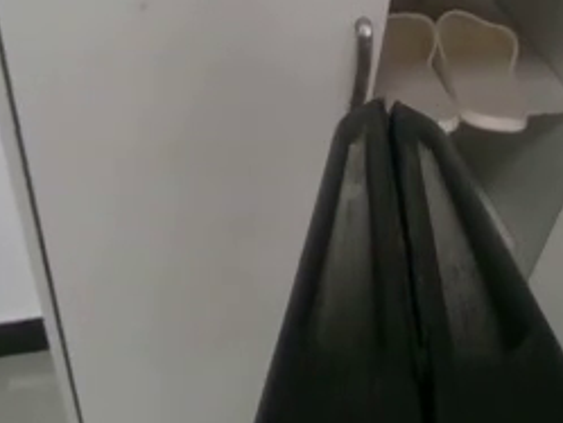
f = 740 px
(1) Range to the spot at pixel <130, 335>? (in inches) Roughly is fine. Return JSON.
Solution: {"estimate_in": 21}
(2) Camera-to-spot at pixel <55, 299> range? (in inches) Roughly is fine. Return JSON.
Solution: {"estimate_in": 19}
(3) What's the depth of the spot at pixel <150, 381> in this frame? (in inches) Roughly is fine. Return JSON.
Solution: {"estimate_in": 23}
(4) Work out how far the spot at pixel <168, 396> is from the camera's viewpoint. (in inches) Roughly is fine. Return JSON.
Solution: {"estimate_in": 24}
